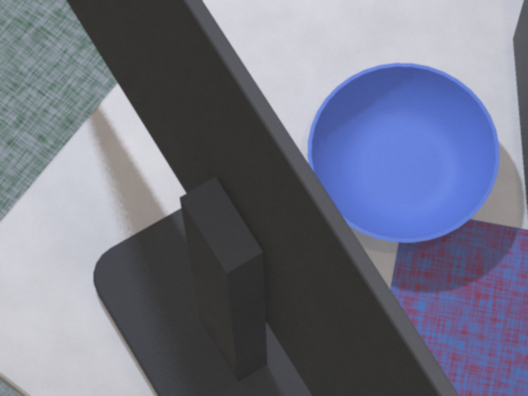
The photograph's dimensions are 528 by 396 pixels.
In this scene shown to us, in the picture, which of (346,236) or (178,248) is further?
(178,248)

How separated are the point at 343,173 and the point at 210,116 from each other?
0.39 m

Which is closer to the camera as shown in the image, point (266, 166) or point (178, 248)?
point (266, 166)

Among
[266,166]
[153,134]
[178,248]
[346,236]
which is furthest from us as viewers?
[178,248]

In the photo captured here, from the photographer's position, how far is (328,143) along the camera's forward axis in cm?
137.8

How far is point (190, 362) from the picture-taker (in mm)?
1332

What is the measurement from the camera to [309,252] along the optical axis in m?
0.95

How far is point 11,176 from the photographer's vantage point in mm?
2096

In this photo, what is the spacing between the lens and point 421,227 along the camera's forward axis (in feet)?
4.45

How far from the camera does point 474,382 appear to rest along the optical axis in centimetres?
133.5

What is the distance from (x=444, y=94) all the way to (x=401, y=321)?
0.56m

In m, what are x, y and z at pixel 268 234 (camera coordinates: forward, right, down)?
(1.035, 0.003, 0.021)

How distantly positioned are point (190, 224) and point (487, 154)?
0.33m

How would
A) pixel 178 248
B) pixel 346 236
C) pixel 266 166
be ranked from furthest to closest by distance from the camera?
pixel 178 248, pixel 266 166, pixel 346 236

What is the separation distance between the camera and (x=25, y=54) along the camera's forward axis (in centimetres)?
214.6

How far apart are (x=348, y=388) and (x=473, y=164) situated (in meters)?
0.36

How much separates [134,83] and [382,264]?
265mm

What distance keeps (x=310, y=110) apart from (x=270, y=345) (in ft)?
0.63

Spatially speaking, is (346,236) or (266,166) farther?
(266,166)

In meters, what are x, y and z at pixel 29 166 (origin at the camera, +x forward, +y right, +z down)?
(2.100, -0.269, -0.036)

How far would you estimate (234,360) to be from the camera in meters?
1.27

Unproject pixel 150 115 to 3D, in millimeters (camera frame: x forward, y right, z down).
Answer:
(1222, -76, -55)

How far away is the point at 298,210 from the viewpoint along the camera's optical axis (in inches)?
35.99
